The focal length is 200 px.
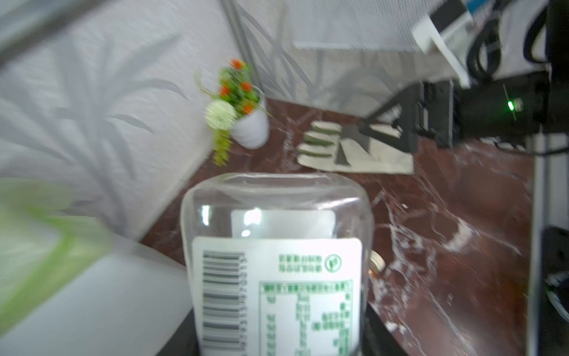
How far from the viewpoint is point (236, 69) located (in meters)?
0.439

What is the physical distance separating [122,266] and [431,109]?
37.8cm

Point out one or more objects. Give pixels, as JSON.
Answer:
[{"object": "clear plastic bottle", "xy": [277, 262]}]

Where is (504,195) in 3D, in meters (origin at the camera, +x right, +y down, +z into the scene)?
(0.398, 0.031, 0.358)

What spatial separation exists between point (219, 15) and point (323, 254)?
2.270ft

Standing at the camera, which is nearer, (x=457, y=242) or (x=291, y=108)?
(x=457, y=242)

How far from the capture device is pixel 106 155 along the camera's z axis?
0.439m

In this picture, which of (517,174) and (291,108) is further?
(291,108)

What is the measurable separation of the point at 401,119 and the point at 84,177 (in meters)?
0.585

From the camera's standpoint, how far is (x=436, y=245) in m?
0.346

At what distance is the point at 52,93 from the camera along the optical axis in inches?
13.74

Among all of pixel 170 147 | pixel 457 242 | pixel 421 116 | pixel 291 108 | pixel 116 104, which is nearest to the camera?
pixel 421 116

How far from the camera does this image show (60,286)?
176 millimetres

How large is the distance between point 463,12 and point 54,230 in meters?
0.442

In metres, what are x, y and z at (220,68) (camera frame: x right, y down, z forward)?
(-0.192, -0.313, 0.612)

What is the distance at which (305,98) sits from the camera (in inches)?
26.93

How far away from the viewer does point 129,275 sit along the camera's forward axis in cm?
23.9

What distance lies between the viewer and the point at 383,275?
34.4cm
